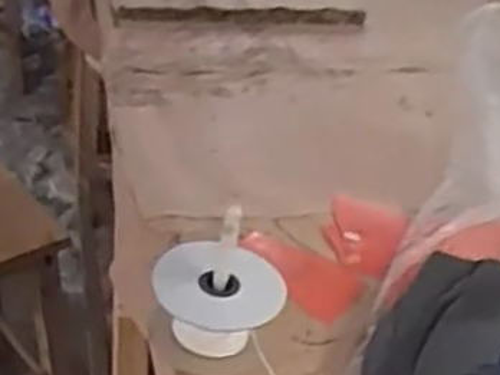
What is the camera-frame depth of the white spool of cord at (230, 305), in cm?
65.8
